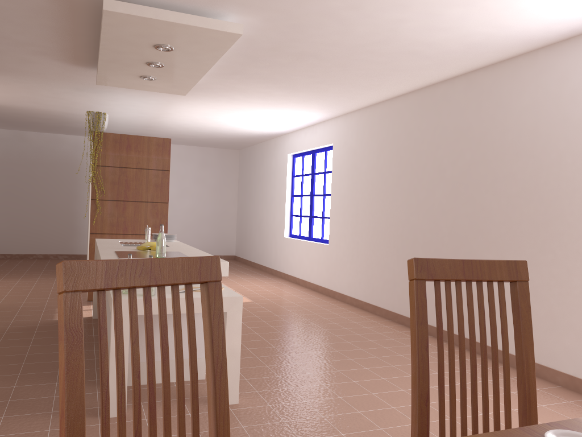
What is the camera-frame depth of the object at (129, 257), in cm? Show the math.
Edge pixels: (129, 253), (124, 294)
Actual span parallel to the image plane ≈ 23.9 cm
Span in pixels = √((129 - 124)² + (294 - 253)²) = 41 px
Focal length ≈ 500 px
Depth = focal length × actual span / span in pixels = 500 × 23.9 / 41 = 291.5 cm
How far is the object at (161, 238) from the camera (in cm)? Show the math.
Edge pixels: (161, 224), (160, 257)
Actual span parallel to the image plane ≈ 22.9 cm
Span in pixels = √((161 - 160)² + (257 - 224)²) = 33 px
Depth = focal length × actual span / span in pixels = 500 × 22.9 / 33 = 347.0 cm
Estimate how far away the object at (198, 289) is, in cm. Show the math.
Edge pixels: (178, 291), (224, 287)
Actual span parallel to the image plane ≈ 28.7 cm
Span in pixels = √((224 - 178)² + (291 - 287)²) = 46 px
Depth = focal length × actual span / span in pixels = 500 × 28.7 / 46 = 312.0 cm
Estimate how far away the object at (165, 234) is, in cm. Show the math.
Edge pixels: (151, 235), (176, 234)
Actual span parallel to the image plane ≈ 25.4 cm
Span in pixels = √((176 - 151)² + (235 - 234)²) = 25 px
Depth = focal length × actual span / span in pixels = 500 × 25.4 / 25 = 508.0 cm
